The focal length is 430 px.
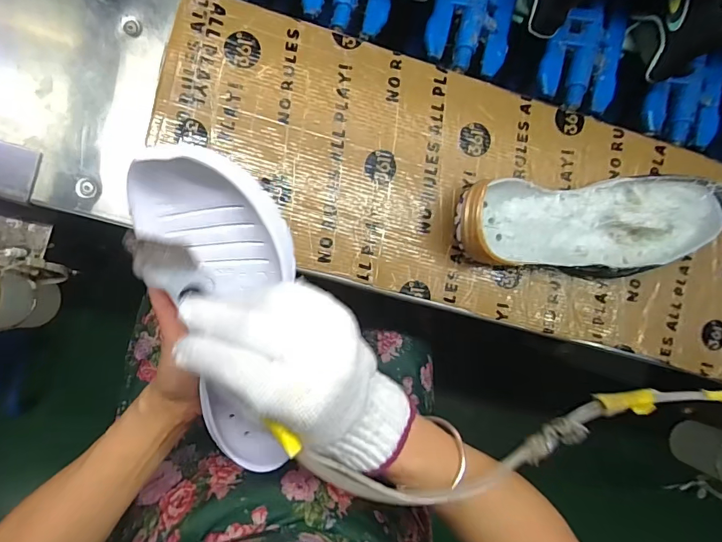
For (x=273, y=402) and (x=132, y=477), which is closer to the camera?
(x=273, y=402)

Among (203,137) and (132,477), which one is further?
(203,137)

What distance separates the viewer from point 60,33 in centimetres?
35.9

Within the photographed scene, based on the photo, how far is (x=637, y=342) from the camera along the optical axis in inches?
19.69

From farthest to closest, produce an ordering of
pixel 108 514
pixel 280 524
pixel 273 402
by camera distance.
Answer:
pixel 280 524 > pixel 108 514 > pixel 273 402

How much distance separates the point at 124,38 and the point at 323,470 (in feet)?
1.320

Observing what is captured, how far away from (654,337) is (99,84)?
625mm

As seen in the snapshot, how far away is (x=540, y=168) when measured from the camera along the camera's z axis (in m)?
0.463

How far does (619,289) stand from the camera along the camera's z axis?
0.489 m

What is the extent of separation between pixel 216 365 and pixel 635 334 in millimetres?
468

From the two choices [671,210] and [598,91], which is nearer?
[671,210]

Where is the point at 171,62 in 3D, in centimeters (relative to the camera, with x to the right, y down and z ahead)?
(-17.6, -19.4, 37.8)

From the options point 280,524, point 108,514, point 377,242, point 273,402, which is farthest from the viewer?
point 377,242

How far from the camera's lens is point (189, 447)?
0.422 meters

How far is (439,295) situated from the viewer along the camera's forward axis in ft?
1.458

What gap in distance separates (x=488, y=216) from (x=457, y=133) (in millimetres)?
92

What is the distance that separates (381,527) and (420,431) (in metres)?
0.166

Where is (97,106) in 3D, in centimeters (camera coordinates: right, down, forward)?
(-24.0, -15.0, 36.4)

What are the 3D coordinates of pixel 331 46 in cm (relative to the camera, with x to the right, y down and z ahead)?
(-3.0, -21.7, 41.2)

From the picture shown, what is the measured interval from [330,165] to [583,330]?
1.058 feet

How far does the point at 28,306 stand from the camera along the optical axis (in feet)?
1.388

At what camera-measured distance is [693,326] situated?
0.511m

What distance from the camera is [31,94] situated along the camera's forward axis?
351mm
